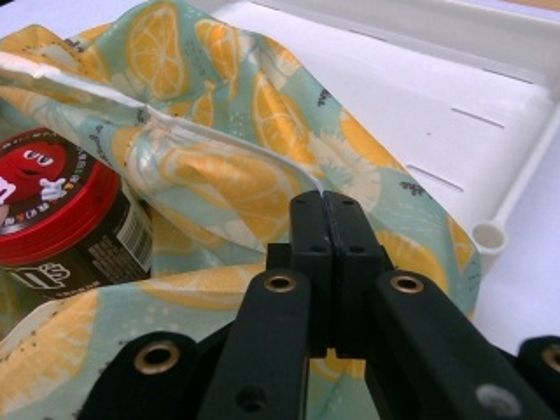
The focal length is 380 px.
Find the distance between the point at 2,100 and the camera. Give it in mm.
184 mm
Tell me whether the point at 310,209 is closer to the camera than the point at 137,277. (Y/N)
Y
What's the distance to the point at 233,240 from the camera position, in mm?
153 mm
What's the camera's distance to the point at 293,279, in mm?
74 mm
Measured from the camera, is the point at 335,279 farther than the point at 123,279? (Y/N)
N
